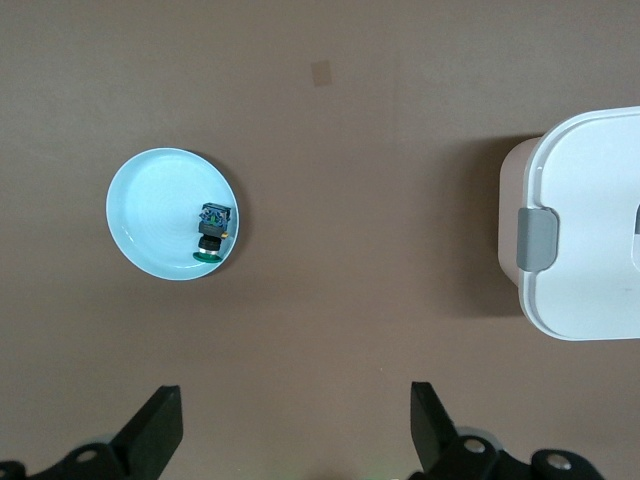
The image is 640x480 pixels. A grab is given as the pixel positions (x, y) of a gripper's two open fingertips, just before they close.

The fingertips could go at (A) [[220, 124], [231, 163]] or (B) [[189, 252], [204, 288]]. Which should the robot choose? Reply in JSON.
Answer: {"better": "B", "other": "misses"}

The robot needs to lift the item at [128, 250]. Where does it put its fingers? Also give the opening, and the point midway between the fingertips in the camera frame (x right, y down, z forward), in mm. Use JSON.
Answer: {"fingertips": [[199, 209], [247, 229]], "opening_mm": 72, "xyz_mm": [-139, -35, 541]}

